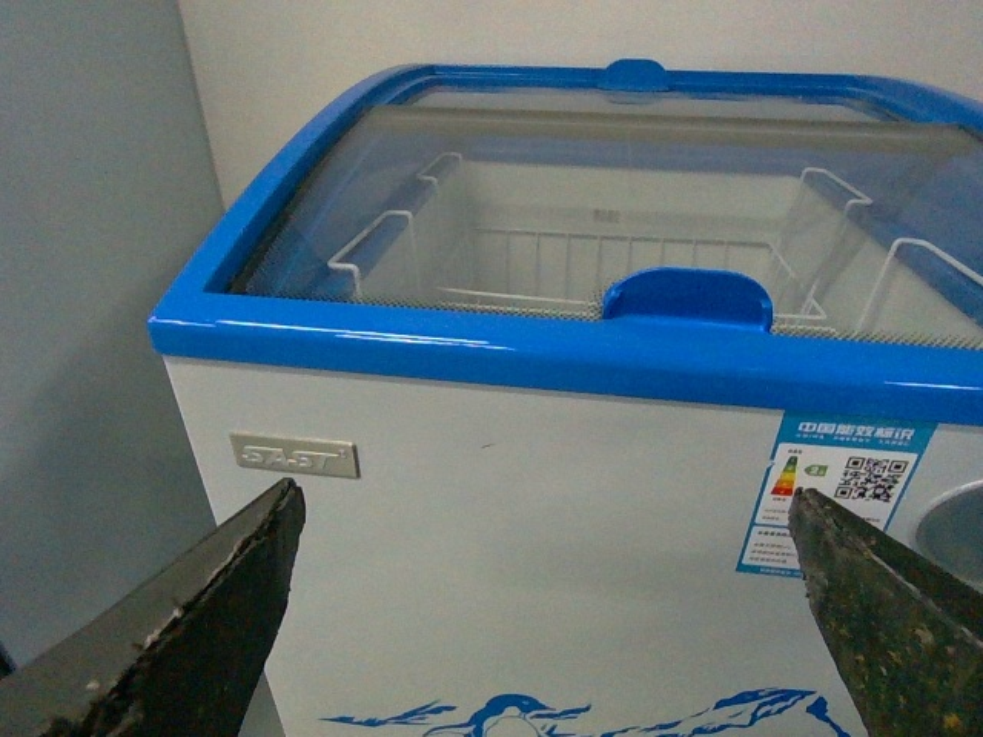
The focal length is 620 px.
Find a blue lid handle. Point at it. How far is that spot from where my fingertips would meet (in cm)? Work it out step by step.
Where the fingertips would meet: pixel (545, 506), depth ≈ 10.2 cm
Blue lid handle: pixel (687, 297), depth ≈ 28.3 cm
Ahead = object depth - fingertip depth = 28.3 - 10.2 = 18.1 cm
Right of the fingertips ≈ 8.2 cm
Down from the fingertips ≈ -5.9 cm
Total distance = sqrt(ahead^2 + right^2 + down^2) = sqrt(18.1^2 + 8.2^2 + (-5.9)^2) = 20.7 cm
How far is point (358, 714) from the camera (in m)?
0.45
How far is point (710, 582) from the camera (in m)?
0.33
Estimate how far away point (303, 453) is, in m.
0.33
